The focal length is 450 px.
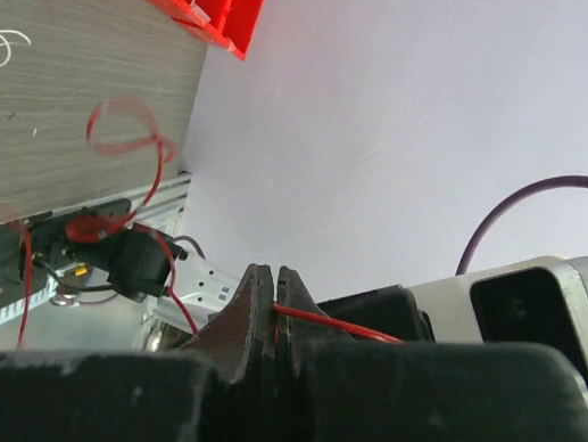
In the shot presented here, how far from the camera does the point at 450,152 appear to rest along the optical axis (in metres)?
0.749

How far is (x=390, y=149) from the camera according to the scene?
77.0 cm

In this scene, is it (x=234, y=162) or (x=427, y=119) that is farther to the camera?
(x=234, y=162)

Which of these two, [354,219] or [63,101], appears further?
[354,219]

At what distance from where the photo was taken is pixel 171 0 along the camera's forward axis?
0.460 m

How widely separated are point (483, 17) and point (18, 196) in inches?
27.25

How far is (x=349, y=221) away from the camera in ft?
2.676

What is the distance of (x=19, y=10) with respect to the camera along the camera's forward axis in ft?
1.247

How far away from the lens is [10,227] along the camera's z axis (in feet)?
1.511

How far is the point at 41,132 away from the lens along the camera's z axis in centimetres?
45.7

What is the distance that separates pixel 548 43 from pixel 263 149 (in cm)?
48.7

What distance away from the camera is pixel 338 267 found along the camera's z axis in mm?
842

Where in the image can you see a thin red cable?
[324,321]

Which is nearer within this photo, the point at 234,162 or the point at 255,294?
the point at 255,294

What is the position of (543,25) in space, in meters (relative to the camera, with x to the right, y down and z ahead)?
(0.378, -0.296, 0.677)

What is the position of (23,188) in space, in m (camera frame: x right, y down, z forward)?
(-0.285, -0.034, 0.460)

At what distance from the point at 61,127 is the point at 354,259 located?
0.536m

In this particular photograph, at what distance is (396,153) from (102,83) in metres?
0.475
